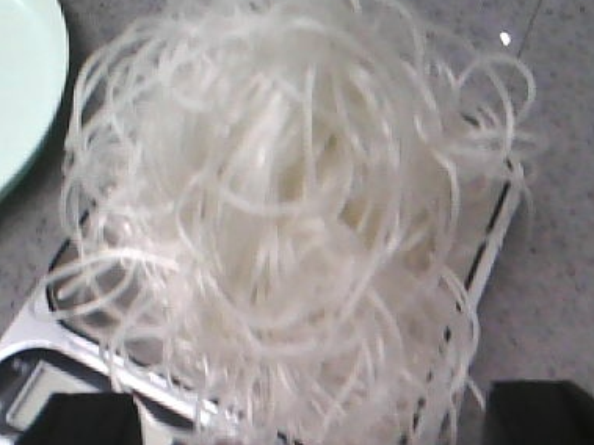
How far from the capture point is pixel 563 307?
0.31 meters

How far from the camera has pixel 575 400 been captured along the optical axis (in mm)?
99

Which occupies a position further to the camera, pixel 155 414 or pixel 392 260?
pixel 155 414

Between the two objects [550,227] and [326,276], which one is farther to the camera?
[550,227]

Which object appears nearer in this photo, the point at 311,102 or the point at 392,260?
the point at 311,102

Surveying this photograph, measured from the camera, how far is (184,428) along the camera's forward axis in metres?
0.26

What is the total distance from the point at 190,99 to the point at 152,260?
53mm

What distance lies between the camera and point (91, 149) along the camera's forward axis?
32.5cm

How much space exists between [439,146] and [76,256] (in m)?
0.13

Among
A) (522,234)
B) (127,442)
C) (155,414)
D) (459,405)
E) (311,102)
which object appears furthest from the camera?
(522,234)

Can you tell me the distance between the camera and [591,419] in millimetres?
94

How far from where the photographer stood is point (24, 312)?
279 millimetres

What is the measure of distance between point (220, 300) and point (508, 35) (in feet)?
0.75

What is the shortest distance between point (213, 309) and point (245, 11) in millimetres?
90

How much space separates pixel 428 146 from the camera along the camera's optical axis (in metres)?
0.24

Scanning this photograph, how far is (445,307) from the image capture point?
27.3 cm

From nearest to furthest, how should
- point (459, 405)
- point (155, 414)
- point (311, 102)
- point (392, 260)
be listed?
point (311, 102) → point (392, 260) → point (155, 414) → point (459, 405)

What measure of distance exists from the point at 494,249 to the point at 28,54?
0.22 meters

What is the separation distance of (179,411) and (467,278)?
0.378ft

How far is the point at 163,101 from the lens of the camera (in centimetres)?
22.6

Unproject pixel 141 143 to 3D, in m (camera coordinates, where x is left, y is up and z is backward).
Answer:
(0.047, 0.024, -0.236)

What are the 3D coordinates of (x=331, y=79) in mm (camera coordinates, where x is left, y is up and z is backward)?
(-9, 39, -212)

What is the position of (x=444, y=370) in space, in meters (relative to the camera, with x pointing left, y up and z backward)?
(-0.052, -0.052, -0.271)
